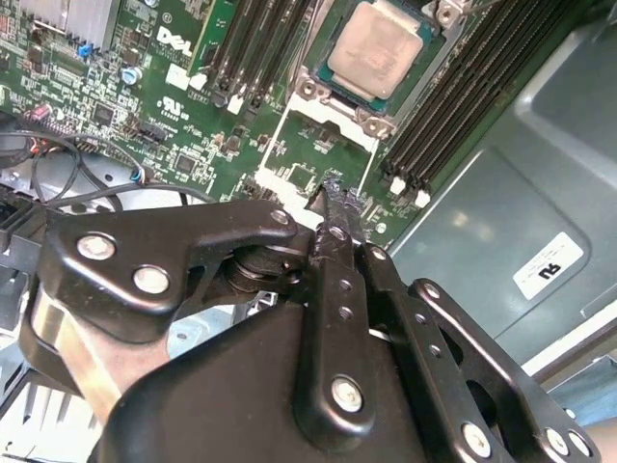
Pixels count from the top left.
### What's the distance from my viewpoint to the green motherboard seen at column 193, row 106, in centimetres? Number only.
24.0

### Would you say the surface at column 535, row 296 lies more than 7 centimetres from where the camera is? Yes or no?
Yes

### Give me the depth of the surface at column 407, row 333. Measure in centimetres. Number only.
8.6

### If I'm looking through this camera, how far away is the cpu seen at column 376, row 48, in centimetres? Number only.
21.1

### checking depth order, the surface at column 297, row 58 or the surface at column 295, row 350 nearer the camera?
surface at column 295, row 350

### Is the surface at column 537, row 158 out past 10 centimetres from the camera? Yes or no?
Yes

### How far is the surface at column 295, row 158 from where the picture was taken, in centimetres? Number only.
25.8

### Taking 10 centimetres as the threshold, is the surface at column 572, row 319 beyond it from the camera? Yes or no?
Yes

